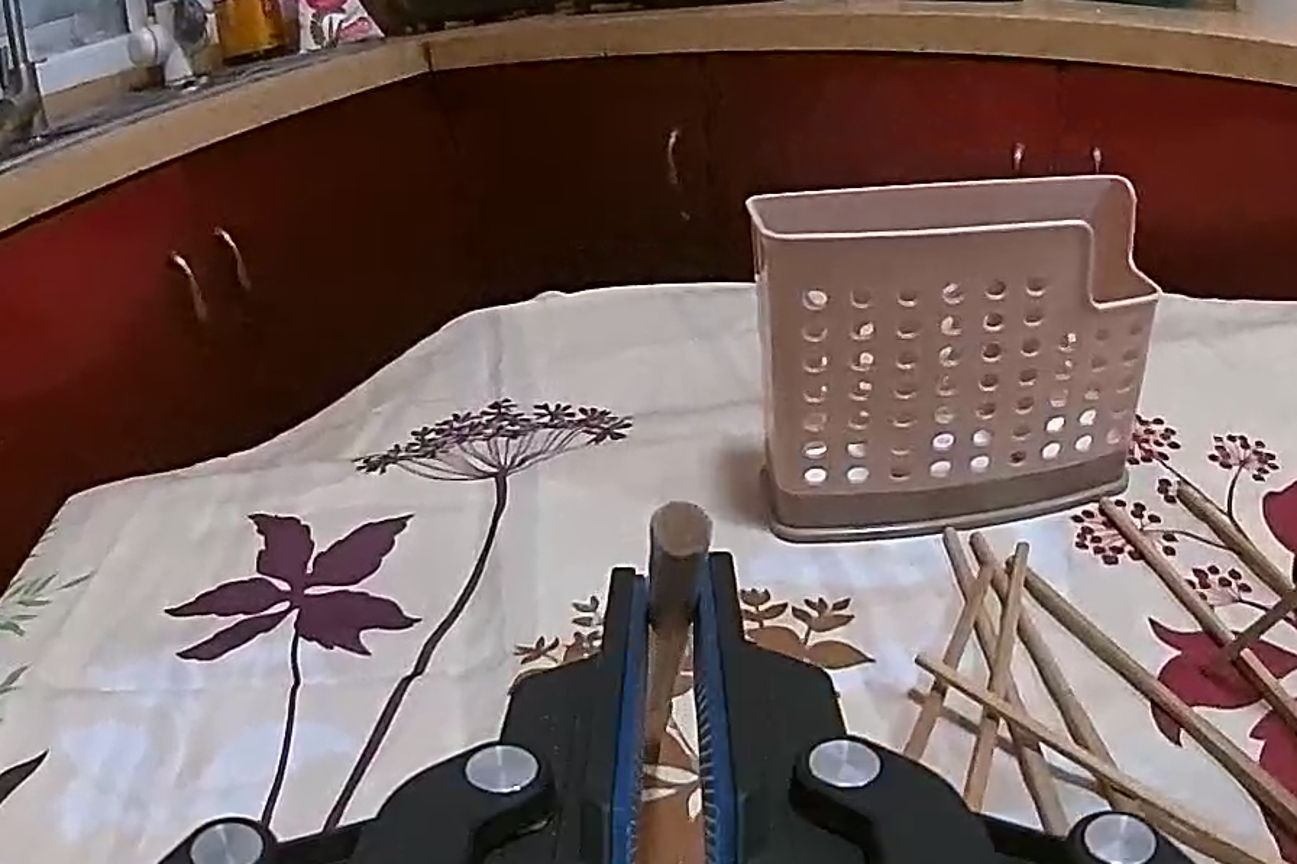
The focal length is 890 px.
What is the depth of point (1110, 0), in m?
0.942
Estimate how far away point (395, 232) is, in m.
1.011
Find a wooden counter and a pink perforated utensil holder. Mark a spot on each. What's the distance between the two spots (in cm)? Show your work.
Wooden counter: at (805, 23), depth ≈ 80.6 cm
Pink perforated utensil holder: at (950, 356), depth ≈ 36.1 cm
Offset in the image plane ≈ 33.1 cm
Depth offset = 80.6 − 36.1 = 44.5 cm
Total distance = √(offset in the image plane² + depth offset²) = √(33.1² + 44.5²) = 55.5 cm
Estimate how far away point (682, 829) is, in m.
0.267
